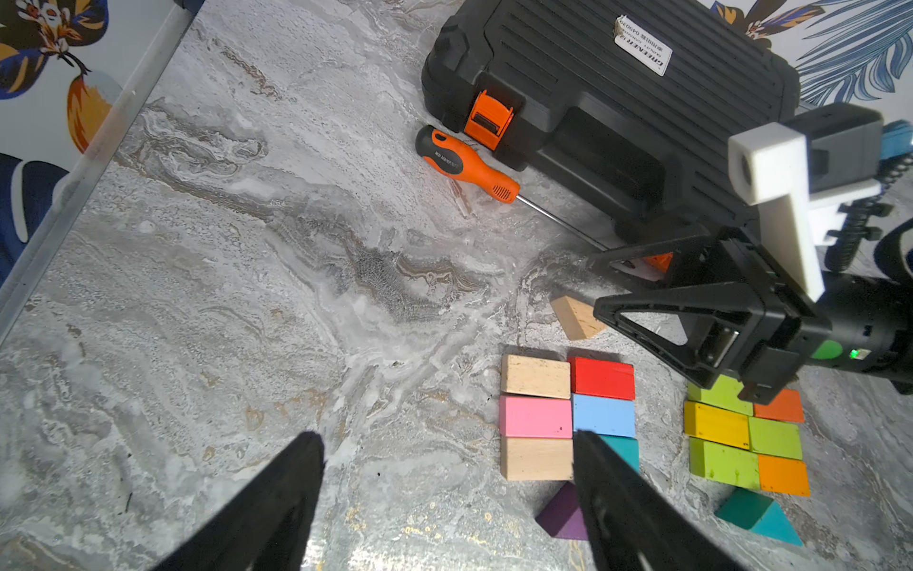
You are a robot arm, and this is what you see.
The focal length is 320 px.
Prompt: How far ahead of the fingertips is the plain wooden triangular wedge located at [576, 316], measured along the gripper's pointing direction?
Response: Around 179 mm

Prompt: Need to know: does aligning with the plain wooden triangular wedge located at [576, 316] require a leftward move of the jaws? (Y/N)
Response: N

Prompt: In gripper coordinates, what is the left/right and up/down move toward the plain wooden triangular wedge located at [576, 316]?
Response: Right by 115 mm, then down by 78 mm

